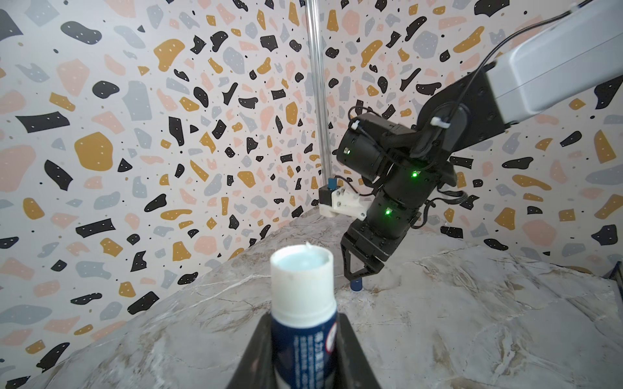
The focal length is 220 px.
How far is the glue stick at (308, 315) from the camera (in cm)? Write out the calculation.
Real span ~ 2.2 cm
Opposite edges: (272, 316), (336, 315)
Span in pixels = sqrt((336 - 272)**2 + (316 - 315)**2) = 64 px
Distance from the camera = focal length * real span / span in pixels = 220 * 2.2 / 64 = 7.6 cm
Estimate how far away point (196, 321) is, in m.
0.448
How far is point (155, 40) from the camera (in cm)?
44.1
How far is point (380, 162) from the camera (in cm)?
26.8
